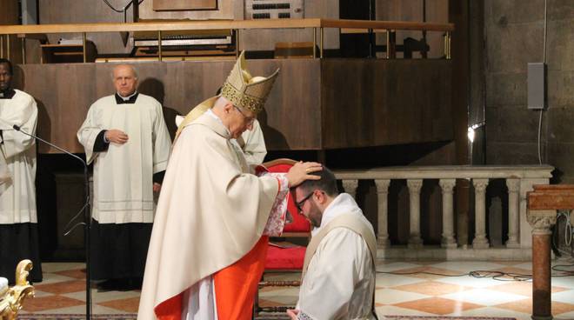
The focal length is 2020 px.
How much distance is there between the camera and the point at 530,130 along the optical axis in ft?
69.7

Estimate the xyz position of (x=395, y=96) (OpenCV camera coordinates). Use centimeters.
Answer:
(103, -60, 1928)

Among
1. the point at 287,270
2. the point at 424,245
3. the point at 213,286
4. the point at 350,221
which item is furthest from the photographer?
the point at 424,245

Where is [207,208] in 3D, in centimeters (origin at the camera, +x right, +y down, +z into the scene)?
(-39, 23, 982)

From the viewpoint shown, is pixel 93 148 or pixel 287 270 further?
pixel 93 148

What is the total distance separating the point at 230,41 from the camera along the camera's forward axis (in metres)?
22.0

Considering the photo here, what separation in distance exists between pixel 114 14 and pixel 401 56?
3.51m

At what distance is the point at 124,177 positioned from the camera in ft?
54.1

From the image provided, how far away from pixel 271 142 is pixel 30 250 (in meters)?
2.44

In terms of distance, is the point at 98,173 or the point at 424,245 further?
the point at 424,245

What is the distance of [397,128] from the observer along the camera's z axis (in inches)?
762

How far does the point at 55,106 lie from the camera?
1787 cm

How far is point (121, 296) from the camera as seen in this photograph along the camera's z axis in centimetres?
1591

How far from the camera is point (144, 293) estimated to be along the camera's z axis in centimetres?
1006

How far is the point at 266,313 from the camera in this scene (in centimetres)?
1419

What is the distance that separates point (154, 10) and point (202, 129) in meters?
13.3

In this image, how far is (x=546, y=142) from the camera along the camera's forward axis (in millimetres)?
20750

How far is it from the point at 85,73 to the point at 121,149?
61.5 inches

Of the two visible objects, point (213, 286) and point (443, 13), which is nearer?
point (213, 286)

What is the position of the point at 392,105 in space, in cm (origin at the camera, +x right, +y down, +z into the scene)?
(101, -52, 1923)

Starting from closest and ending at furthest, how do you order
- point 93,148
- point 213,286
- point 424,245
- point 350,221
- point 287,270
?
point 350,221 → point 213,286 → point 287,270 → point 93,148 → point 424,245

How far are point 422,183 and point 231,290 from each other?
9.33 metres

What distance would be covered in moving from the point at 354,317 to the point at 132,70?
27.2 feet
